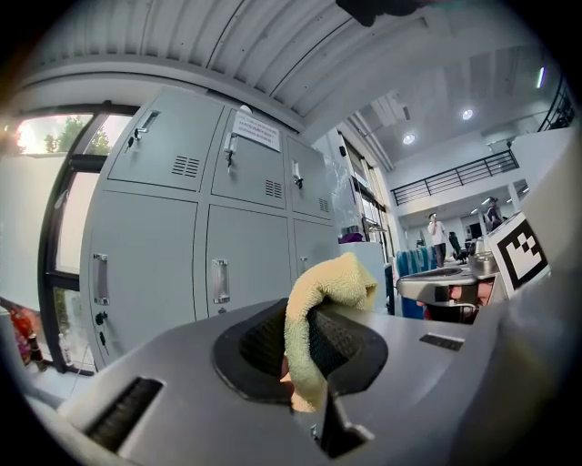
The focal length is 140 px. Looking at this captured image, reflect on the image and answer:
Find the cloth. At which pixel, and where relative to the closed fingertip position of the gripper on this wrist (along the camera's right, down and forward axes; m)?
(300, 316), offset (-0.002, 0.008, -0.019)

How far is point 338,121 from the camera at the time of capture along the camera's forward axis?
1280 mm

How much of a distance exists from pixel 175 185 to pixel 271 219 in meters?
0.298

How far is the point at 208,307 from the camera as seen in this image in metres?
0.277

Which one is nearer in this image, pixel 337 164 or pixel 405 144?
pixel 337 164

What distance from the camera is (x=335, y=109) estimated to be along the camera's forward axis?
1.133 meters

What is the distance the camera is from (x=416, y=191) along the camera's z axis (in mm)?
4667

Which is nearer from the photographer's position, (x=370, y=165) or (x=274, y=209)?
(x=274, y=209)

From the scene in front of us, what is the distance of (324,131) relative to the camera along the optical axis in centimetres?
143.8

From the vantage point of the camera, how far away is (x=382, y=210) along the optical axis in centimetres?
468.6

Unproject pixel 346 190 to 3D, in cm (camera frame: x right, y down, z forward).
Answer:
(42.1, -33.5, 102.6)

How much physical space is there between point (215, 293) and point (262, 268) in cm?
14.6

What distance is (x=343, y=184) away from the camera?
1.019m

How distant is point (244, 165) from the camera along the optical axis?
1.390ft

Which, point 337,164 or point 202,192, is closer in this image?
point 202,192

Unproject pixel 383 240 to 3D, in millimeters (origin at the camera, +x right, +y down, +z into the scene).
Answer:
(2831, 246, 3860)

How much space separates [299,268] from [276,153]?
478 mm

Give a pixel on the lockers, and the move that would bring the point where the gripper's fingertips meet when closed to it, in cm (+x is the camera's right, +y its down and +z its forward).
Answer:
[210,228], offset (-21.9, -6.4, 21.3)

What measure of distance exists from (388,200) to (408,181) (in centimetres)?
168.0
